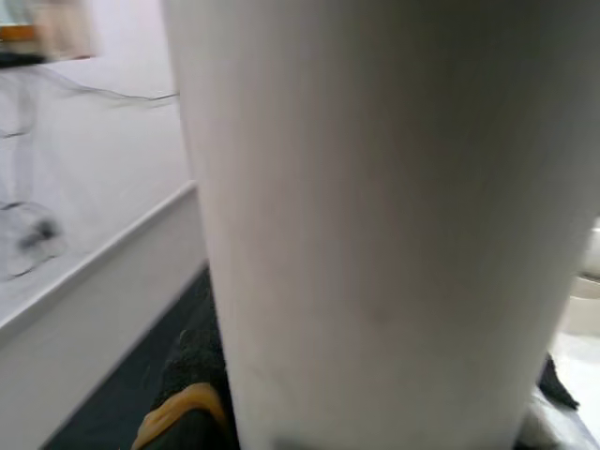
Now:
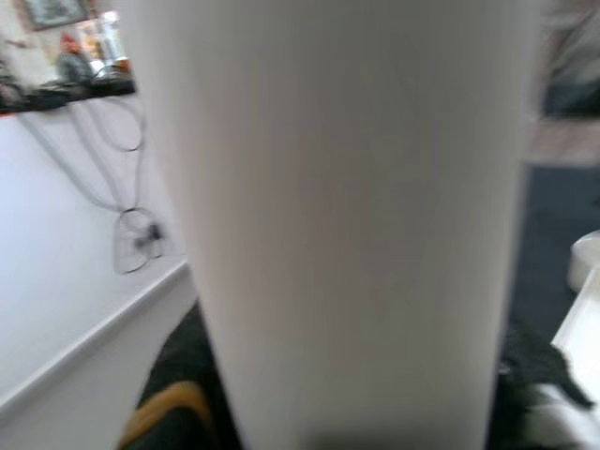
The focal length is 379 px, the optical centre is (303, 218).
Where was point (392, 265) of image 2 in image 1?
out of view
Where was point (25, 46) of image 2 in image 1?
out of view
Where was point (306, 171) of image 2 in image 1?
out of view
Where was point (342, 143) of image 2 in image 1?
out of view
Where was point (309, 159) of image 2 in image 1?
out of view
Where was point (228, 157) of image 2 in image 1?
out of view
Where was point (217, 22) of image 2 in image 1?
out of view
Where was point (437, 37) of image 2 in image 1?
out of view
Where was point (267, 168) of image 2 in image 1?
out of view
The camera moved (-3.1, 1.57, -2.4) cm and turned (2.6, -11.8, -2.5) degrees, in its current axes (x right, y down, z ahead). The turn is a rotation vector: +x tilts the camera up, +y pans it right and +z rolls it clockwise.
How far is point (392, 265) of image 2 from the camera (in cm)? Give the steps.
Match in image 1: out of view, so can't triangulate
Depth ≈ 5.4 cm
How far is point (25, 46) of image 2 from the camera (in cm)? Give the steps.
Match in image 1: out of view, so can't triangulate
Depth ≈ 98.6 cm
